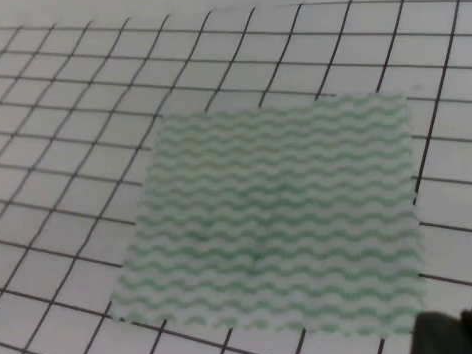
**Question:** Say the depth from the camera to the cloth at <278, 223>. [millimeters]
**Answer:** Roughly 447 mm from the viewpoint.

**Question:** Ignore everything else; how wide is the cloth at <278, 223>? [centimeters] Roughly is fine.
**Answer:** 21 cm wide.

